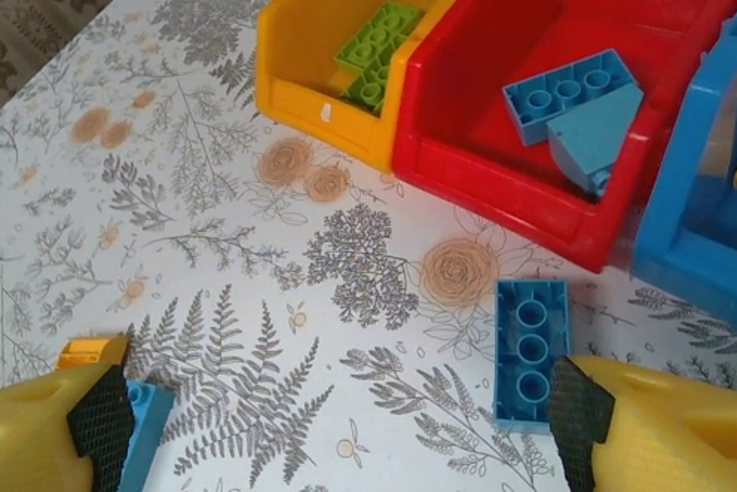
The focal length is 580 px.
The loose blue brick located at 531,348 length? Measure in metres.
Around 0.061 m long.
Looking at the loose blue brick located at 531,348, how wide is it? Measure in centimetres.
Roughly 3.0 cm.
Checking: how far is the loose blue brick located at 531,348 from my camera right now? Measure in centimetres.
About 25.6 cm from the camera.
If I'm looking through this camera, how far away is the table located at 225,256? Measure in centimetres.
The table located at 225,256 sits about 37.0 cm away.
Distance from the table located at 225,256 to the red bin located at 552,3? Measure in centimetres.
~26.1 cm
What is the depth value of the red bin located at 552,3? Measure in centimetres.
About 36.4 cm from the camera.
